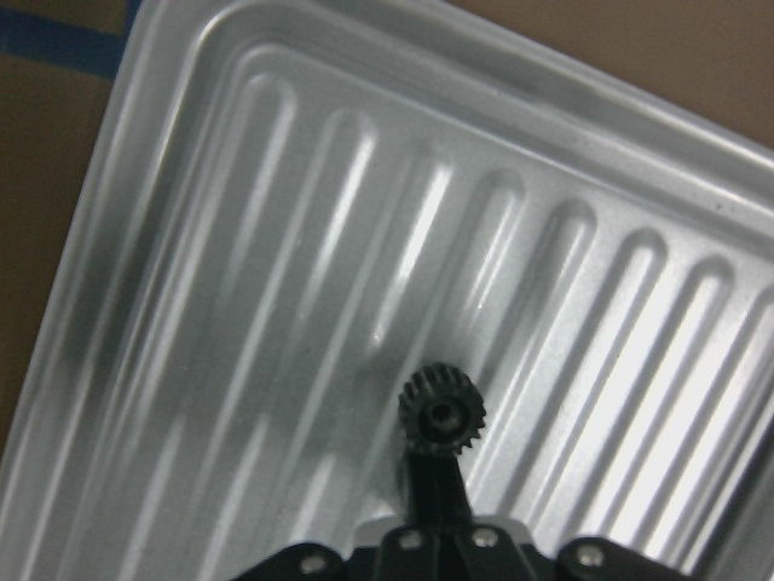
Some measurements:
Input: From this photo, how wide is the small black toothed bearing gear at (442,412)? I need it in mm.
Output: 22 mm.
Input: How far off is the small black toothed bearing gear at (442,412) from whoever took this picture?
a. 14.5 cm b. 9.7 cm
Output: a
